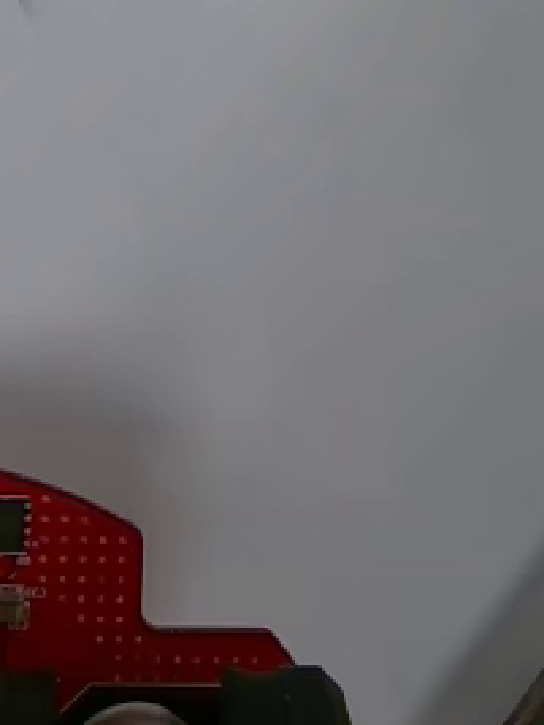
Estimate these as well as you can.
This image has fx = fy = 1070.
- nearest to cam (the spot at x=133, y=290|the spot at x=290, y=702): the spot at x=290, y=702
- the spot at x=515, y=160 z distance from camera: 14.9cm
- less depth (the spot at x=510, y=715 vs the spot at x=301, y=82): the spot at x=301, y=82
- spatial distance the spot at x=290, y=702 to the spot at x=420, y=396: 5.7cm
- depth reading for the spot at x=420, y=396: 15.1cm
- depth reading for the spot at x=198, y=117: 13.7cm
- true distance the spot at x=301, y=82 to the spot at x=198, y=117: 1.5cm
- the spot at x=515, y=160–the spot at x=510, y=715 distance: 7.7cm
